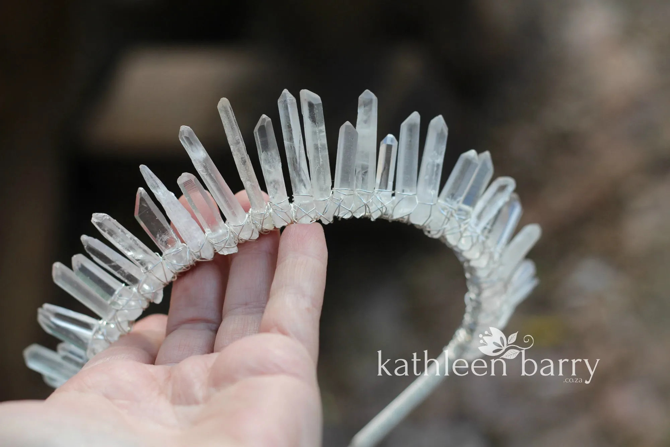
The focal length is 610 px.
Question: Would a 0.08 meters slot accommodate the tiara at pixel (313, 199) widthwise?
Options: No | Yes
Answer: No

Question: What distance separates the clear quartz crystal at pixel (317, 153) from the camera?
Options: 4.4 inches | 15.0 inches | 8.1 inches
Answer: 8.1 inches

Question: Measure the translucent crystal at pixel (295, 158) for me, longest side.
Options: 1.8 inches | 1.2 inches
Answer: 1.8 inches

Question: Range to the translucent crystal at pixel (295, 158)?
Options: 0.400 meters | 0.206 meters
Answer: 0.206 meters

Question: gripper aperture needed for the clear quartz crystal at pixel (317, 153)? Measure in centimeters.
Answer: 0.7 centimeters.

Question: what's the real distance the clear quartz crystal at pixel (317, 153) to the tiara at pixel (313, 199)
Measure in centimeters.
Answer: 1.6 centimeters.

